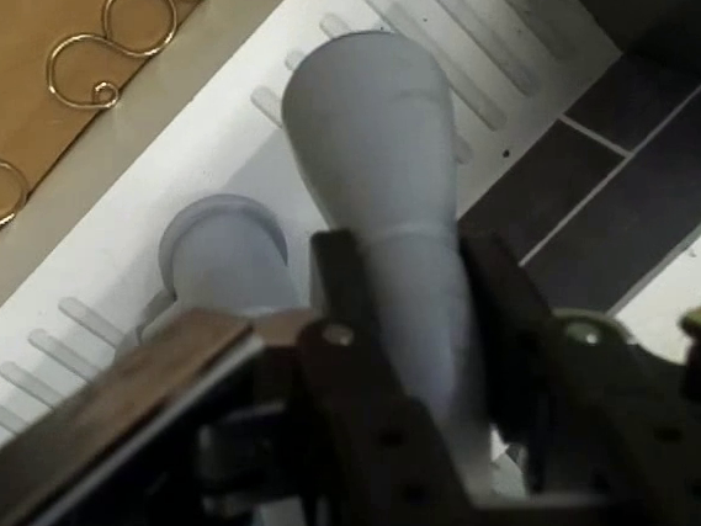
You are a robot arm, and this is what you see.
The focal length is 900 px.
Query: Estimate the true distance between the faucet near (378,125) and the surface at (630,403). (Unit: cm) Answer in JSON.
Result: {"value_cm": 7.5}
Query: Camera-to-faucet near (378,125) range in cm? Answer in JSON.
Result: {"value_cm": 16.7}
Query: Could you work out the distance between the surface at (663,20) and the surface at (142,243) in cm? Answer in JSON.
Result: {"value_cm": 19.7}
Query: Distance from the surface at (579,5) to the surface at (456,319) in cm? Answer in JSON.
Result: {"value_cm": 22.2}
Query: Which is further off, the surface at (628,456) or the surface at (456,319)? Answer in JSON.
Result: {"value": "surface at (456,319)"}
